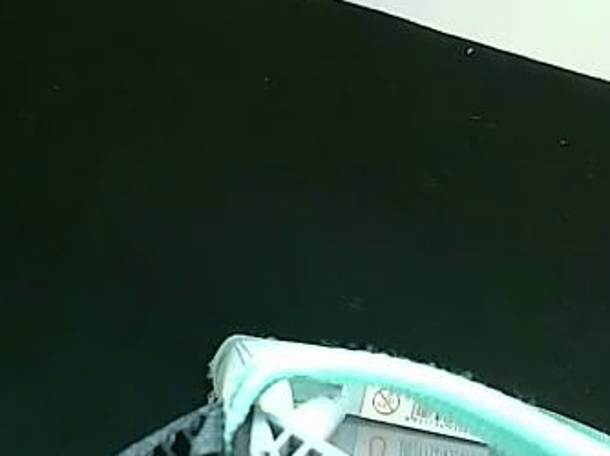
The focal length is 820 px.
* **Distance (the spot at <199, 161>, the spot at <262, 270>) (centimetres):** 5
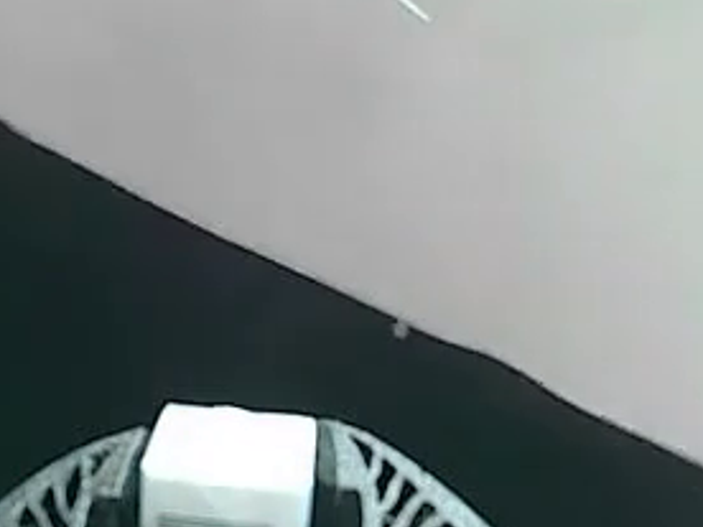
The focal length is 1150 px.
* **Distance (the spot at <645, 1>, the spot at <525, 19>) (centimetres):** 4
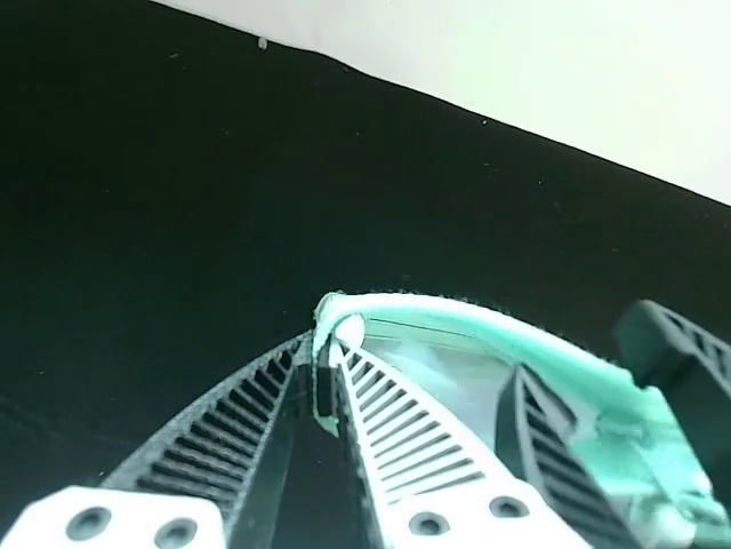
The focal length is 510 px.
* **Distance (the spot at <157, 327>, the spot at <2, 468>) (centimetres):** 9
